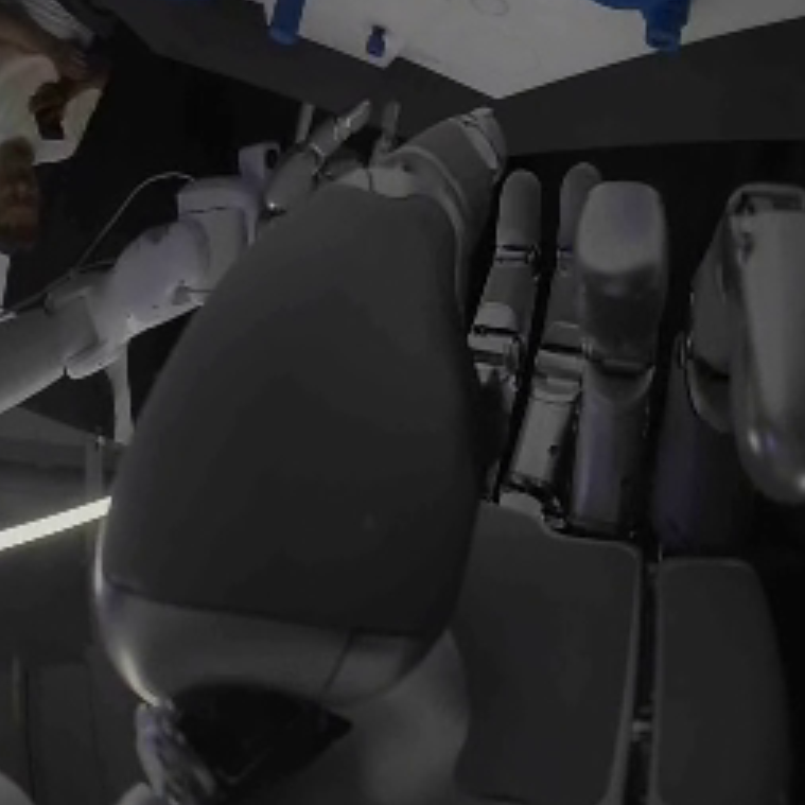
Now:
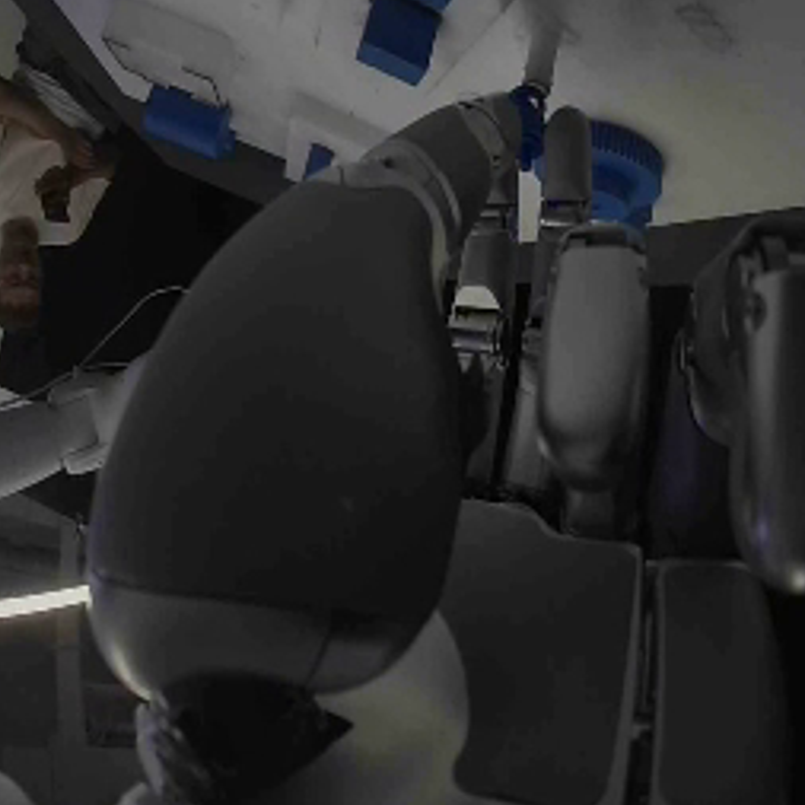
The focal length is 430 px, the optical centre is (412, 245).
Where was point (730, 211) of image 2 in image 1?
[781, 10]
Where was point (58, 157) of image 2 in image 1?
[51, 72]
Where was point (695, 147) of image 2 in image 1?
out of view
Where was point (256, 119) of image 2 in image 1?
out of view
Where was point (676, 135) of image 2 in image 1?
out of view
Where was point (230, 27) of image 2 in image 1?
out of view
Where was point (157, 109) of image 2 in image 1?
out of view
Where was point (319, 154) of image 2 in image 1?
out of view
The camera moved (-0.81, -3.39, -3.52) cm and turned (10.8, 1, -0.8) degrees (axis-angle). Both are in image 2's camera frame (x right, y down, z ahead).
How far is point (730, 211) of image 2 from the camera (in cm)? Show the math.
Same point in image 1: (781, 10)
Lens distortion: too large to triangulate
Depth by eye ≈ 17.0 cm
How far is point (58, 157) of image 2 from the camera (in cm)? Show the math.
Same point in image 1: (51, 72)
Lens distortion: too large to triangulate
Depth by eye ≈ 133.1 cm
